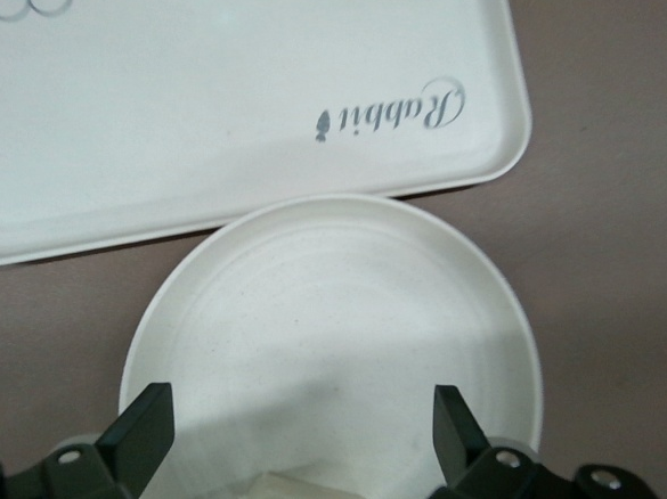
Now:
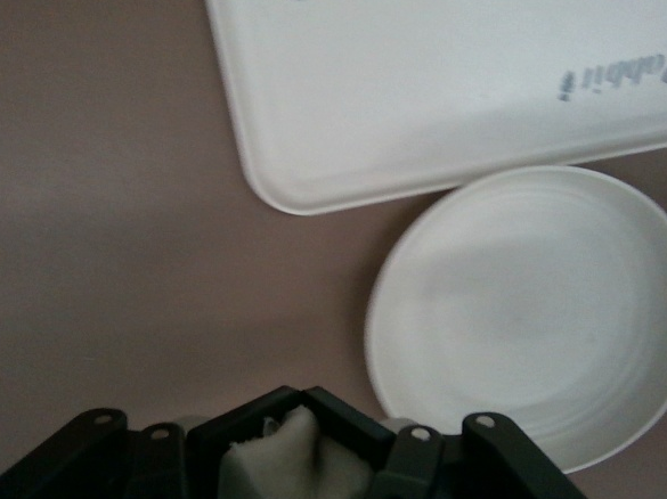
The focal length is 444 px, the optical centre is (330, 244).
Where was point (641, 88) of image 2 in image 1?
[402, 131]
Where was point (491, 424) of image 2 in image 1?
on the gripper
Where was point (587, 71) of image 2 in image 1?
[345, 111]
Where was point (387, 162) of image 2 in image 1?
[116, 205]
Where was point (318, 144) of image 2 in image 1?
[28, 182]
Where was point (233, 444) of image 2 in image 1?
on the gripper
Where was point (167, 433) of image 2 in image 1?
on the gripper
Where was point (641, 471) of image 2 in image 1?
out of view
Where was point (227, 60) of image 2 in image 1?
out of view
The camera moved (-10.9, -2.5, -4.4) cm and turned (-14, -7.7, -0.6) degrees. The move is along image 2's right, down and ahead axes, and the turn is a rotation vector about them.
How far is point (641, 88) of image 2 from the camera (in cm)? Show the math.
In image 1: (402, 131)
Lens distortion: small
Corrected for the turn = (402, 131) rotated by (14, 7.7, 0.6) degrees = (478, 0)
Disparity in x = 478 - 641 = -163 px
Pixels from centre = 478 - 330 = 148 px
Depth = (focal length * move right - pixels from centre * move ahead) / disparity = (444 * (-10.9) - 148 * (-4.4)) / (-163) = (-4839.6 - (-651.2)) / (-163) = -4188.4 / (-163) = 25.7 cm
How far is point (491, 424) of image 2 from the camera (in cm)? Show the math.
In image 1: it moves with the camera, so can't triangulate
Depth ≈ 10.7 cm
